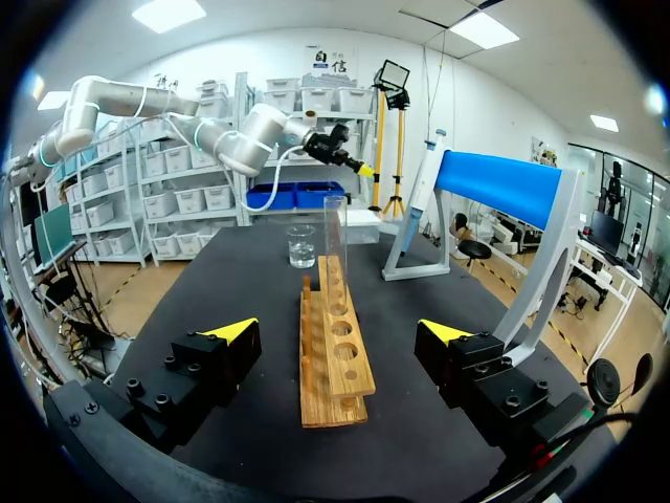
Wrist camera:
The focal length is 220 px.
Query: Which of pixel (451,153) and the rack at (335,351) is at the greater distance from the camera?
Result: Pixel (451,153).
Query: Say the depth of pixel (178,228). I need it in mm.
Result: 2004 mm.
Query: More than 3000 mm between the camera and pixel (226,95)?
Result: No.
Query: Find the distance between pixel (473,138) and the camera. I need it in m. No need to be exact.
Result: 2.39 m.
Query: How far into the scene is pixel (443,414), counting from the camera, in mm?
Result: 177 mm.
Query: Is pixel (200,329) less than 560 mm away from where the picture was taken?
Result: Yes.
